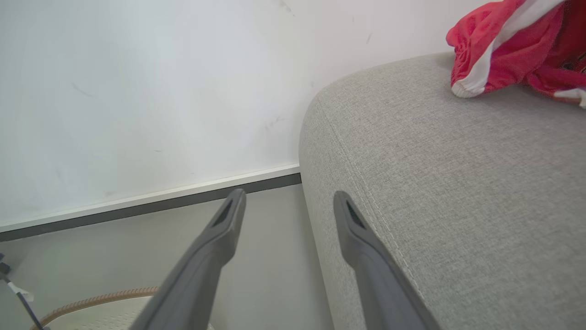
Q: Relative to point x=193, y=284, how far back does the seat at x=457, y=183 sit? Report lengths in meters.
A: around 0.084 m
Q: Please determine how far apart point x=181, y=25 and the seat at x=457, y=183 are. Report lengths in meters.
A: around 0.480 m
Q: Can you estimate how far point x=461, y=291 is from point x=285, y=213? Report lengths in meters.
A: around 0.498 m
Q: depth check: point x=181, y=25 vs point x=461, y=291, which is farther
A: point x=181, y=25
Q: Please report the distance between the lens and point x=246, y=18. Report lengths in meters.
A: around 0.391 m
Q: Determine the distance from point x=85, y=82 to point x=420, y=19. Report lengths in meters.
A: around 0.674 m
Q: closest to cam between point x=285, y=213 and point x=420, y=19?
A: point x=420, y=19
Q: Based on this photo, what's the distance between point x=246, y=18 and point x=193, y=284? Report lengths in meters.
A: around 0.464 m
